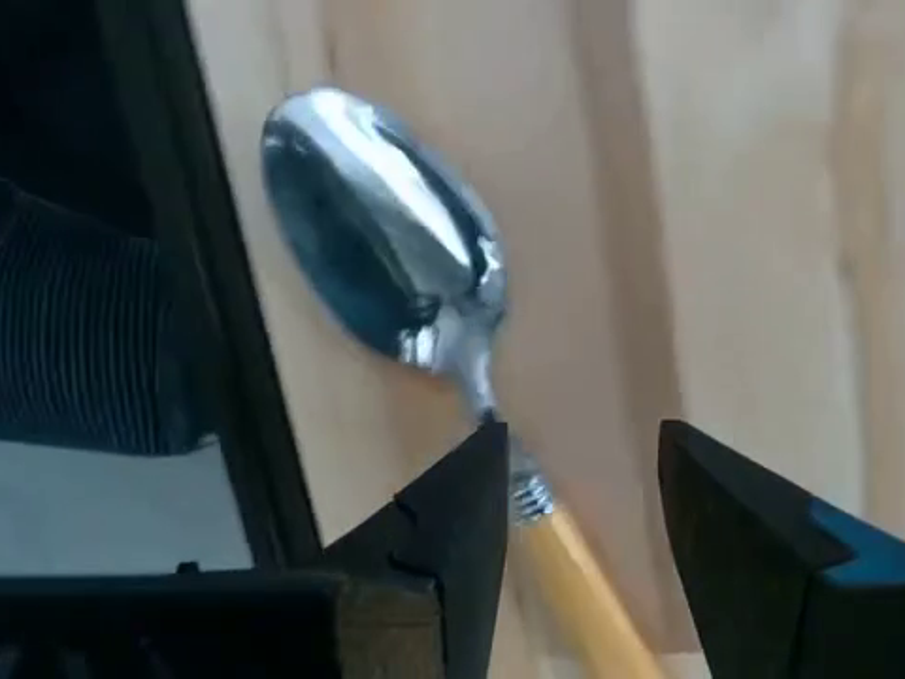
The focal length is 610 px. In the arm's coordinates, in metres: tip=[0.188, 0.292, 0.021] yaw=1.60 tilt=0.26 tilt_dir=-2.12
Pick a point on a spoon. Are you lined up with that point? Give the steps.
Spoon: pixel (413, 304)
Spot straight below the gripper: (604, 403)
Error right in the picture ~ -0.040 m
Error up in the picture ~ 0.022 m
Picture right, in the arm's axes = (cos(yaw), sin(yaw)) = (cos(1.60), sin(1.60)) = (-0.029, 1.000)
Picture up, in the arm's axes = (-sin(yaw), cos(yaw)) = (-1.000, -0.029)
Move = error right * picture right + error up * picture up = -0.040 * (-0.029, 1.000) + 0.022 * (-1.000, -0.029) = (-0.021, -0.041) m
New position = tip + move = (0.188, 0.292) + (-0.021, -0.041) = (0.167, 0.251) m
Distance to move = sqrt((-0.021)**2 + (-0.041)**2) = 0.046 m
Lined up (within 0.02 m)? 0.046 >= 0.02, so no
